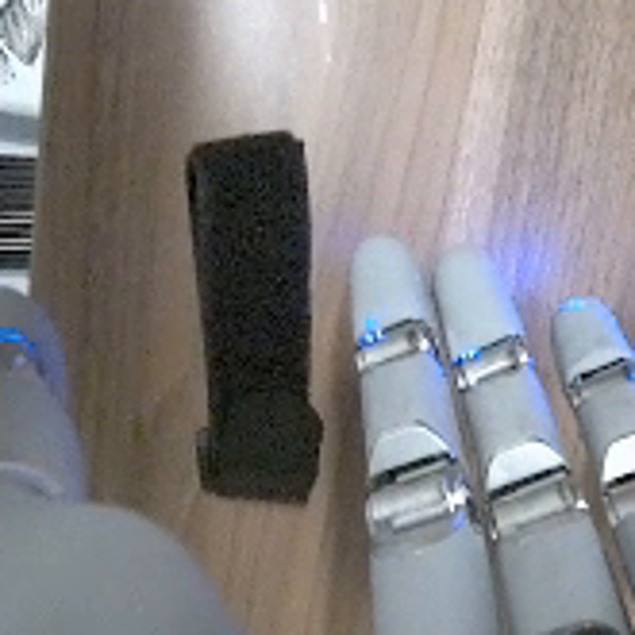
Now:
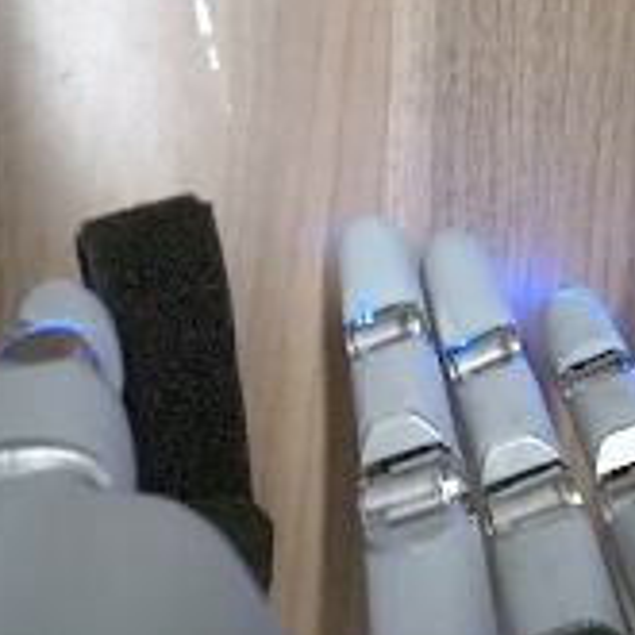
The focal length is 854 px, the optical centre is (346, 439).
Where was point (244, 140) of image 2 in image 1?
[340, 88]
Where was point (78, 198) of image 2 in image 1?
[192, 123]
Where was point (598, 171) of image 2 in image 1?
out of view
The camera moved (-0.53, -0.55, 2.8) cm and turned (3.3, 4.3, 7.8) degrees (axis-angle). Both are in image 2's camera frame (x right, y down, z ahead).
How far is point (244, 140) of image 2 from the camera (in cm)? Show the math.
Same point in image 1: (340, 88)
Lens distortion: small, but non-square pixels can throw off triangulation
Estimated depth ≈ 19.5 cm
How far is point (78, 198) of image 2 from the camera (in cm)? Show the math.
Same point in image 1: (192, 123)
Lens distortion: small, but non-square pixels can throw off triangulation
Estimated depth ≈ 19.0 cm
